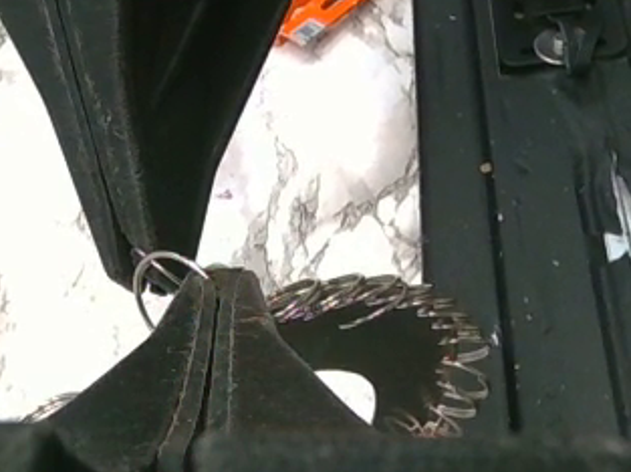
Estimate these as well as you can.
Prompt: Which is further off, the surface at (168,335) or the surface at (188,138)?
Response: The surface at (188,138) is further away.

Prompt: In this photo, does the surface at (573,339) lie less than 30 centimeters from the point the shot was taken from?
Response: no

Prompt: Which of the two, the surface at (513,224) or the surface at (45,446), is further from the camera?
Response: The surface at (513,224), I'd say.

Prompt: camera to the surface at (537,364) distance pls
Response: The depth is 36.4 centimeters.

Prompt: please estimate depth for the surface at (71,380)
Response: I'd estimate 40.1 centimeters.

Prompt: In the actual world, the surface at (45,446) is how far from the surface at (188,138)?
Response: Close to 12.9 centimeters.

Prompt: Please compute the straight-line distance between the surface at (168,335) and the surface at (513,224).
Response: About 32.0 centimeters, straight-line.

